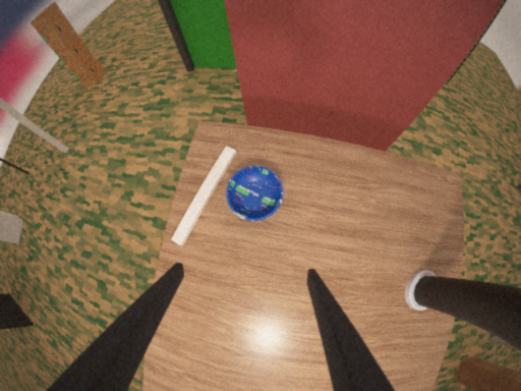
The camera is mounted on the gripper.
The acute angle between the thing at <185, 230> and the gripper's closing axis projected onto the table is 64 degrees.
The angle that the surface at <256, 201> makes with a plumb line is 90 degrees.
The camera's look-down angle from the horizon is 74 degrees.
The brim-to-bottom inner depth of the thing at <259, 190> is 3 cm.
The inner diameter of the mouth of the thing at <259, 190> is 10 cm.
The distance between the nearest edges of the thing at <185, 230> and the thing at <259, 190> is 3 cm.
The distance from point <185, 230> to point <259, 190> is 17 cm.
